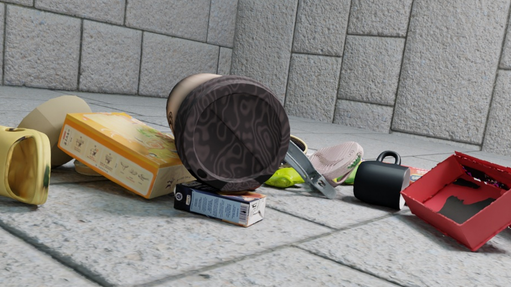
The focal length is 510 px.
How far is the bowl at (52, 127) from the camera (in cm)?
89.0
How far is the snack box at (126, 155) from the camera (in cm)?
87.2
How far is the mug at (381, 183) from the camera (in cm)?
100.8
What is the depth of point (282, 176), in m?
1.039
